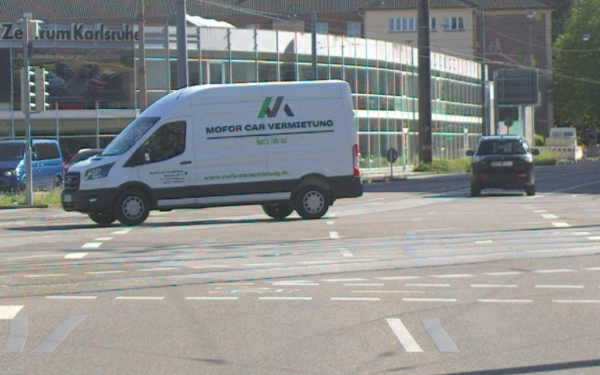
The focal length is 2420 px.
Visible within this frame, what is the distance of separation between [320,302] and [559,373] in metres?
6.22

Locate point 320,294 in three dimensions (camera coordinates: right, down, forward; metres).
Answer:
(0.21, 1.04, 23.73)

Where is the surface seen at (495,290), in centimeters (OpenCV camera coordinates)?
(195, 102, 2428)

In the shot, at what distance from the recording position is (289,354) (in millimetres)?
18271

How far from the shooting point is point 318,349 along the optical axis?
18497 millimetres

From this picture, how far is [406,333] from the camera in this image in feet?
65.4

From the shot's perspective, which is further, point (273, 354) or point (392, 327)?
point (392, 327)

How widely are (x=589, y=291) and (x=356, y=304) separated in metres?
3.13

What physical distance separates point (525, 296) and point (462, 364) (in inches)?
245

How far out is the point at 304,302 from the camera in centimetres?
2291

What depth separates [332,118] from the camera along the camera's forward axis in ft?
158

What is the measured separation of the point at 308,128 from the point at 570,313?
85.8 feet

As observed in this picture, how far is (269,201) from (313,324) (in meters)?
27.1

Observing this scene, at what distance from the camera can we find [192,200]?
154ft

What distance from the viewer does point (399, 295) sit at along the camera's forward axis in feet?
77.6

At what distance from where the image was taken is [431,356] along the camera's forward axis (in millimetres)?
18074

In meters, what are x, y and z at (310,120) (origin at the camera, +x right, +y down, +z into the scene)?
(0.20, -1.31, 47.90)

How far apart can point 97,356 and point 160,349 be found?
2.51 feet

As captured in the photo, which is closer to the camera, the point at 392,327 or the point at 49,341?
the point at 49,341

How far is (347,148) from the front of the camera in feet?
158
